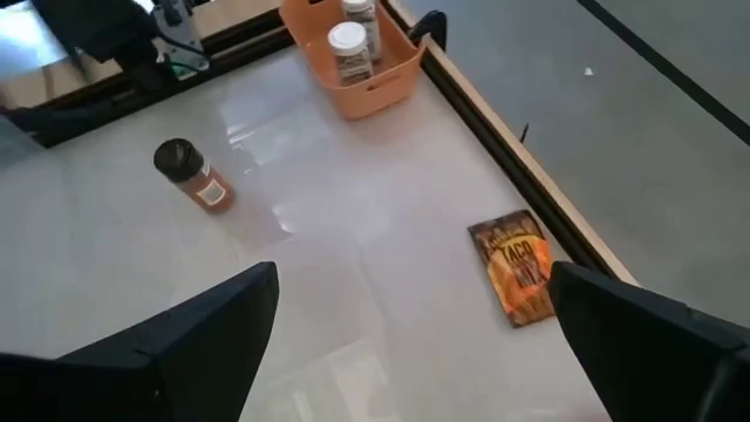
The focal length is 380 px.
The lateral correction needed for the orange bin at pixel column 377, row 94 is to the left.
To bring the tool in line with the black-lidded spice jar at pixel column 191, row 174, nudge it left.
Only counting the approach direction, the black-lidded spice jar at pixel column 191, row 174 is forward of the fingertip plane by 303 mm.
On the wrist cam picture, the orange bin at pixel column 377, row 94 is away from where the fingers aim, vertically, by 24 mm up.
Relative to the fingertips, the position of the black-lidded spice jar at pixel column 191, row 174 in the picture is higher.
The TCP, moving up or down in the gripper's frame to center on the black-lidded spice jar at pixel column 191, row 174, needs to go 51 mm down.
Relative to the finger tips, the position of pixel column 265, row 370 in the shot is lower.
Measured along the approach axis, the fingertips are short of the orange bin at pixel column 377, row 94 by 420 mm.
